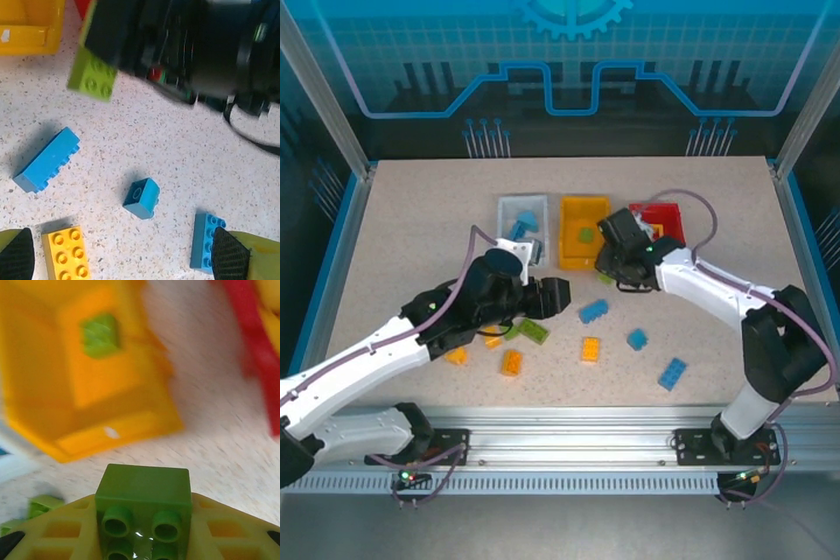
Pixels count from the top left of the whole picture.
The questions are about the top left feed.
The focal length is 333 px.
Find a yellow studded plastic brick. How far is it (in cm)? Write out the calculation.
Location: (66, 256)
Edge pixels: (46, 262), (86, 254)
Size in pixels = sqrt((86 - 46)^2 + (262 - 254)^2) = 41 px
Real size ≈ 3.5 cm
Distance = focal length * real size / size in pixels = 333 * 3.5 / 41 = 28.4 cm
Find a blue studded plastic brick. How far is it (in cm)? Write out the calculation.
Location: (47, 161)
Edge pixels: (23, 189), (75, 135)
Size in pixels = sqrt((75 - 23)^2 + (189 - 135)^2) = 75 px
Real size ≈ 6.8 cm
Distance = focal length * real size / size in pixels = 333 * 6.8 / 75 = 30.2 cm
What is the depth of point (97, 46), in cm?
21.1
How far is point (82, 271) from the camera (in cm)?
29.2
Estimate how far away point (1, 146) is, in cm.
30.9
